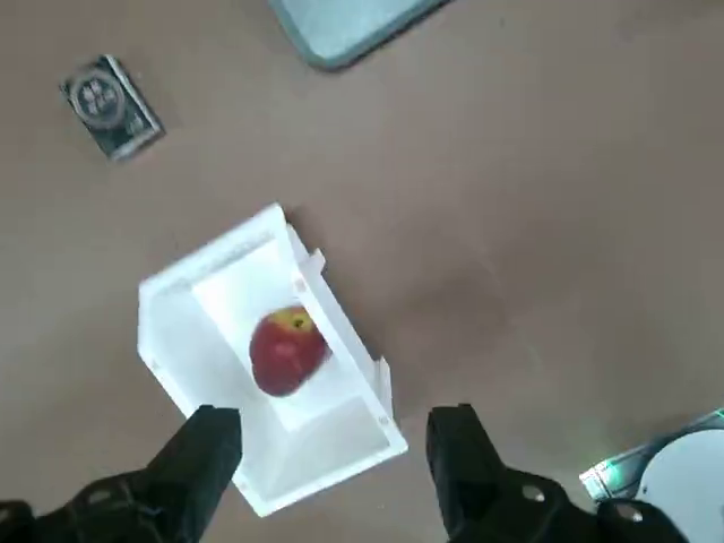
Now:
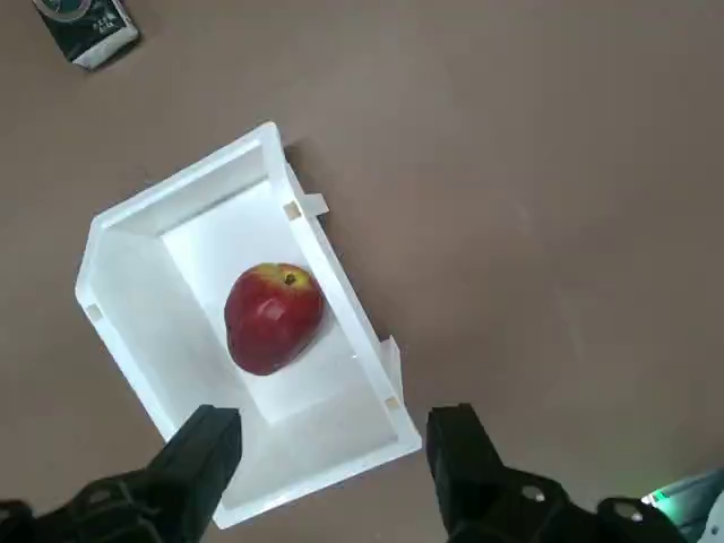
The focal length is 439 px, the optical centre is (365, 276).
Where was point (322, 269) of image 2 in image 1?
[322, 321]
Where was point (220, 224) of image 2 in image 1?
[237, 275]
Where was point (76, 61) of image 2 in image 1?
[112, 154]
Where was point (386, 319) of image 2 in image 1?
[379, 340]
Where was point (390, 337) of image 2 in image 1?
[381, 357]
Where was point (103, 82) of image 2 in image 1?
[134, 167]
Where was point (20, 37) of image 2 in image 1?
[65, 137]
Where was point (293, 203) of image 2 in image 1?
[300, 279]
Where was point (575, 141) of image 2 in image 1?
[521, 194]
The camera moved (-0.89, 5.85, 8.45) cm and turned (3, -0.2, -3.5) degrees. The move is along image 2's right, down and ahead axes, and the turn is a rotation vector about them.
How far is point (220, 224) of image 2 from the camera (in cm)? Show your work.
Same point in image 1: (237, 275)
Lens distortion: small
Corrected for the turn = (237, 275) rotated by (-3, 0.2, 3.5) degrees = (238, 290)
Parallax in y = 290 - 224 = 66 px
Pixels from centre = 290 - 276 = 14 px
Depth = (focal length · move down - pixels from centre · move ahead) / parallax = (439 · 5.85 - 14 · 8.45) / 66 = (2568.15 - 118.3) / 66 = 2449.85 / 66 = 37.1 cm
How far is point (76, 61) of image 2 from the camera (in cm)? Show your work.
Same point in image 1: (112, 154)
Lens distortion: small
Corrected for the turn = (112, 154) rotated by (-3, 0.2, 3.5) degrees = (125, 164)
Parallax in y = 164 - 61 = 103 px
Pixels from centre = 164 - 276 = -112 px
Depth = (focal length · move down - pixels from centre · move ahead) / parallax = (439 · 5.85 - (-112) · 8.45) / 103 = (2568.15 - (-946.4)) / 103 = 3514.55 / 103 = 34.1 cm
